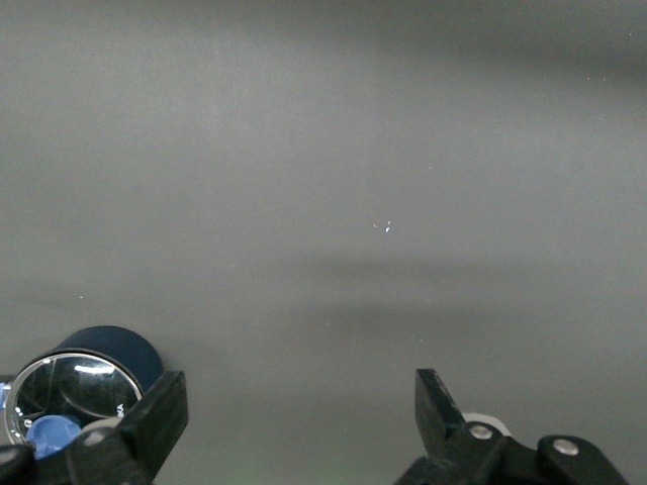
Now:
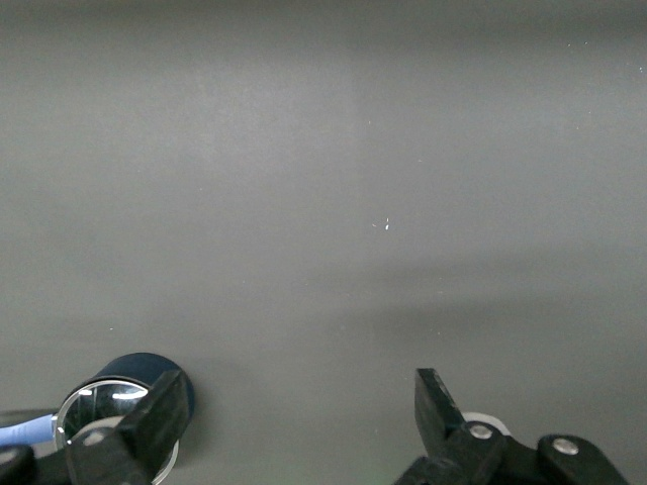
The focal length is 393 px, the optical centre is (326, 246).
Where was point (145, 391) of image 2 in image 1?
[114, 368]
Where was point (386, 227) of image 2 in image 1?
[387, 230]
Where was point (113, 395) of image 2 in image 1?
[75, 367]
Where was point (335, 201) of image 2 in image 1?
[339, 196]
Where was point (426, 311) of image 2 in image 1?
[412, 317]
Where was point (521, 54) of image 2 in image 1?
[543, 78]
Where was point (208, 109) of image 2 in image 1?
[222, 79]
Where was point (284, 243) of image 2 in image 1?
[281, 231]
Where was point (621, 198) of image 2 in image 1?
[608, 233]
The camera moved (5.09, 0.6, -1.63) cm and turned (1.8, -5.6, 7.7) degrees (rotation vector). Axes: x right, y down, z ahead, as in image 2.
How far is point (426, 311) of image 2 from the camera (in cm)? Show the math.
Same point in image 1: (412, 317)
Lens distortion: small
Without the rotation = (412, 317) rotated by (-1.8, 5.6, -7.7) degrees = (464, 317)
Disparity in x = 464 - 426 = 38 px
Pixels from centre = 464 - 326 = 138 px
Depth = (focal length * move right - pixels from centre * move ahead) / disparity = (393 * 5.09 - 138 * (-1.63)) / 38 = (2000.37 - (-224.94)) / 38 = 2225.31 / 38 = 58.6 cm
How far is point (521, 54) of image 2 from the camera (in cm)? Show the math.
Same point in image 1: (543, 78)
Lens distortion: small
Without the rotation = (543, 78) rotated by (-1.8, 5.6, -7.7) degrees = (567, 52)
Disparity in x = 567 - 521 = 46 px
Pixels from centre = 567 - 326 = 241 px
Depth = (focal length * move right - pixels from centre * move ahead) / disparity = (393 * 5.09 - 241 * (-1.63)) / 46 = (2000.37 - (-392.83)) / 46 = 2393.2 / 46 = 52.0 cm
